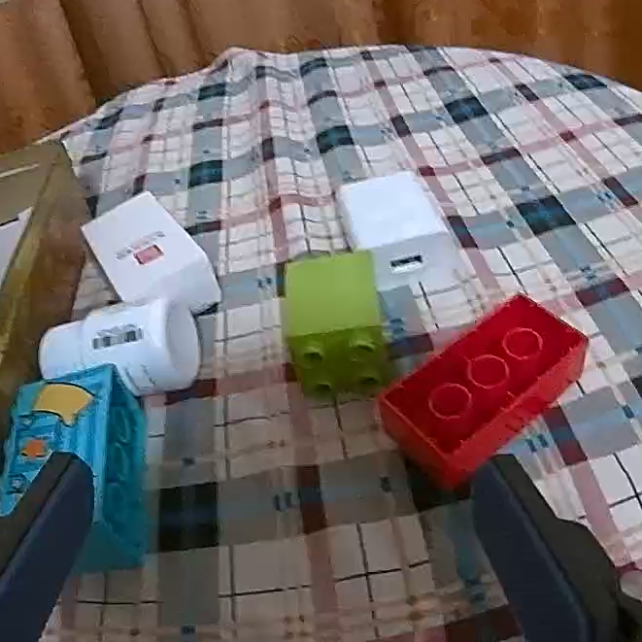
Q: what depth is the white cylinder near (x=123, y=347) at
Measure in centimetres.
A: 20.2 centimetres
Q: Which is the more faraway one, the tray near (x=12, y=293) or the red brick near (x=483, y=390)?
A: the tray
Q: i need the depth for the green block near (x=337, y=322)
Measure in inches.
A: 7.5 inches
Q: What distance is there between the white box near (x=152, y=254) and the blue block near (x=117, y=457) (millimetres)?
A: 100 millimetres
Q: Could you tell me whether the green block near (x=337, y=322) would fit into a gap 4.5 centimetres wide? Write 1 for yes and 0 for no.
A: 1
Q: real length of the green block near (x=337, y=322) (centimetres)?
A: 5.1 centimetres
